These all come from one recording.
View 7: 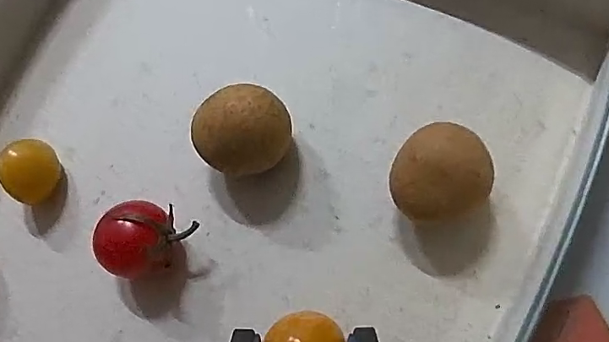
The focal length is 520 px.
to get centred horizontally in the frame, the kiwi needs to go left.
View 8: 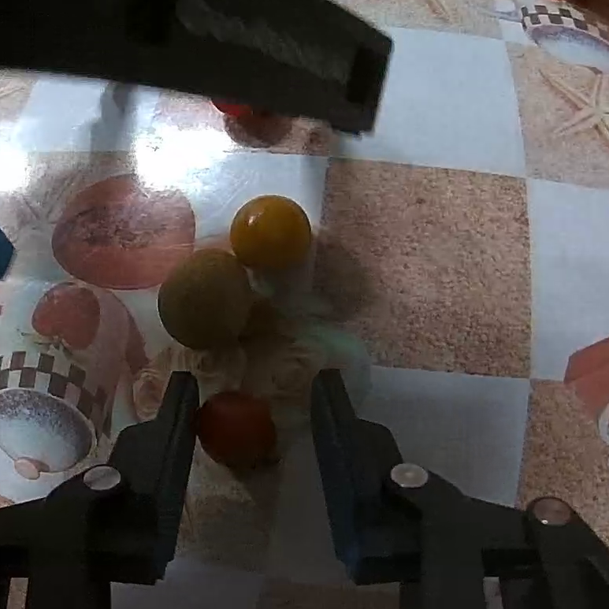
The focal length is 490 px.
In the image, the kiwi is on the left.
